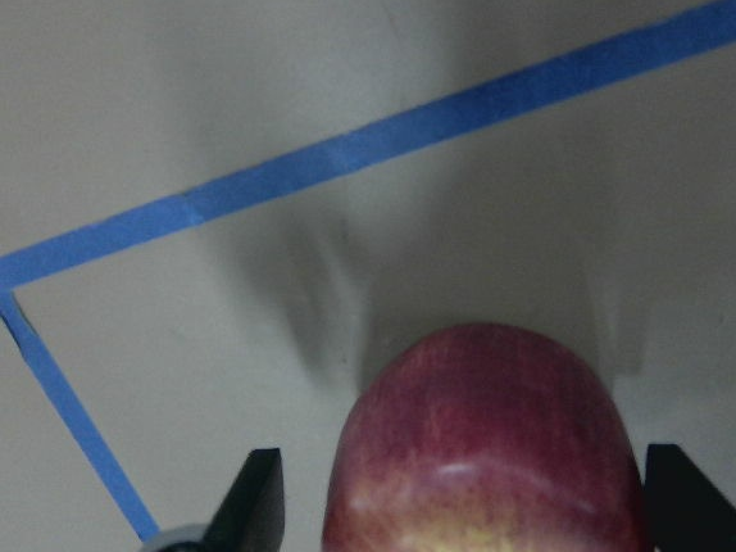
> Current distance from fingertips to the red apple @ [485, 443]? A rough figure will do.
4 cm
